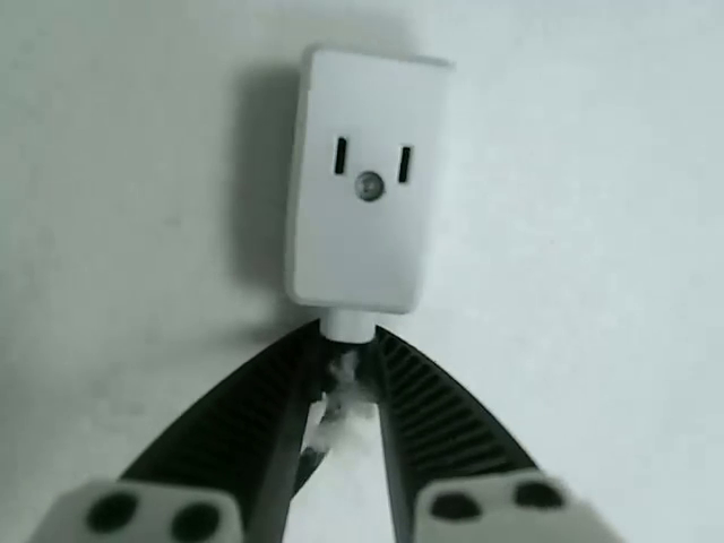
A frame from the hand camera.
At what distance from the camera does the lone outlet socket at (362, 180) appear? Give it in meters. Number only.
0.107
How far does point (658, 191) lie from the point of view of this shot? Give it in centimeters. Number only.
14.1
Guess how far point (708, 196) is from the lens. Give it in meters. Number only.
0.144
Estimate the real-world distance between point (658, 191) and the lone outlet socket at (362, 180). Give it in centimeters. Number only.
8.8
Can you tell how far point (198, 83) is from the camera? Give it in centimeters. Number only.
11.4
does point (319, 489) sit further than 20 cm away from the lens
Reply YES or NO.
NO
